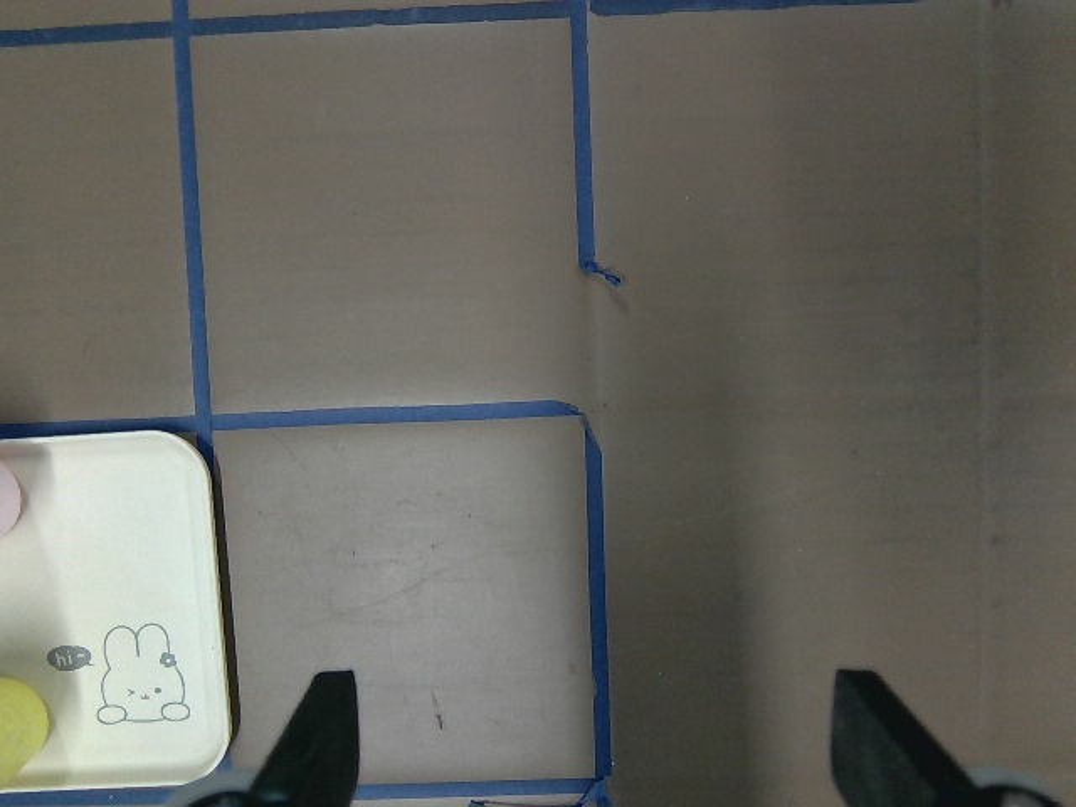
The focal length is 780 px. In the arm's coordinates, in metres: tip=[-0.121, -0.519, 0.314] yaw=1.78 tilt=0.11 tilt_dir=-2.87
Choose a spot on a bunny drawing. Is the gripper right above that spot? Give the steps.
Bunny drawing: at (143, 690)
Going straight down, the gripper lands at: (571, 499)
Gap right in the image ≈ -0.272 m
Gap up in the image ≈ -0.116 m
Image right, in the arm's axes = (cos(yaw), sin(yaw)) = (cos(1.78), sin(1.78)) = (-0.208, 0.978)
Image up, in the arm's axes = (-sin(yaw), cos(yaw)) = (-0.978, -0.208)
Move = gap right × image right + gap up × image up = -0.272 × (-0.208, 0.978) + (-0.116) × (-0.978, -0.208) = (0.170, -0.242) m
New position = tip + move = (-0.121, -0.519) + (0.170, -0.242) = (0.049, -0.761) m
Length of the move = √(0.170² + (-0.242)²) = 0.296 m
Lined up (within 0.02 m)? 0.296 ≥ 0.02, so no
